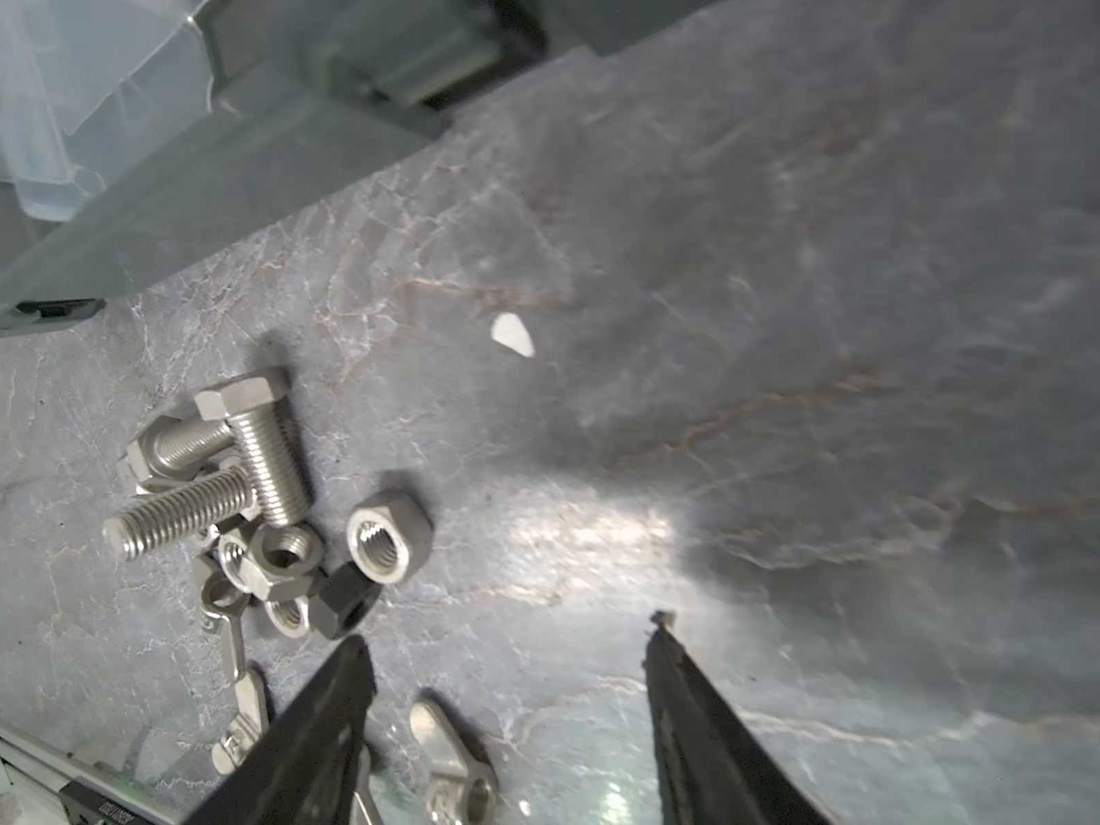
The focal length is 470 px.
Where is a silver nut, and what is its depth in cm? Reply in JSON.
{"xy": [388, 534], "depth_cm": 15.0}
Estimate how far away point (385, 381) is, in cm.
14.2
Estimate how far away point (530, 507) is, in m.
0.128
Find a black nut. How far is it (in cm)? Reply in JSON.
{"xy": [342, 603], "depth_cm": 14.6}
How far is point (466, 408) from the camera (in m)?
0.131
